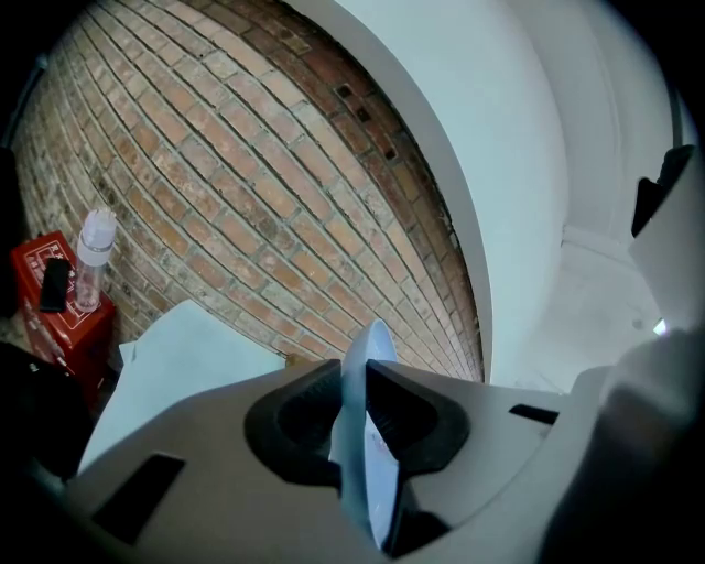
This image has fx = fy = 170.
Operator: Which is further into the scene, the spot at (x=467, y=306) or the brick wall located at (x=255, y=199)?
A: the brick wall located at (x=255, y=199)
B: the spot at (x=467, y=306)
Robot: B: the spot at (x=467, y=306)
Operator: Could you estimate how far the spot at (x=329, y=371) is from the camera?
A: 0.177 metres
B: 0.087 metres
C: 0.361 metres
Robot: B: 0.087 metres
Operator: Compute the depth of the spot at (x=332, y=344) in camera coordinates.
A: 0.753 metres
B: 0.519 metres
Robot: B: 0.519 metres
